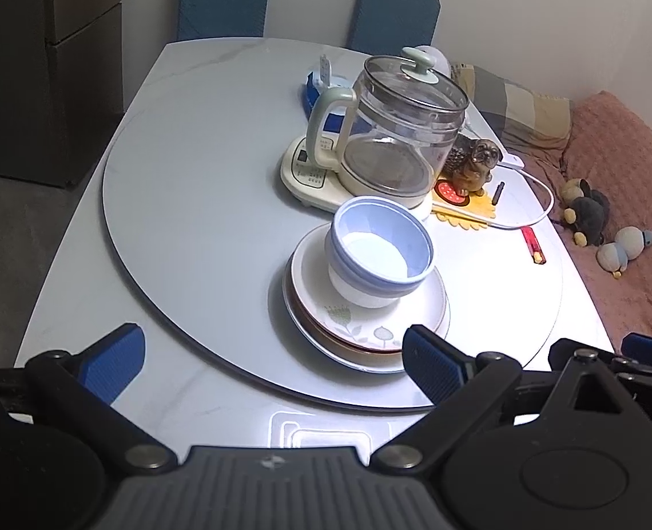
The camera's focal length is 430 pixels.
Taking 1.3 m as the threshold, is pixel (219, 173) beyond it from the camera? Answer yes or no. no
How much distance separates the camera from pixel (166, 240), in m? roughly 0.526 m
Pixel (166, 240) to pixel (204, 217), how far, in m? roughly 0.066 m
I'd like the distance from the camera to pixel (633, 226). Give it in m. roughly 1.456 m
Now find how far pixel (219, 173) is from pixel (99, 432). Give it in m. roughly 0.612 m
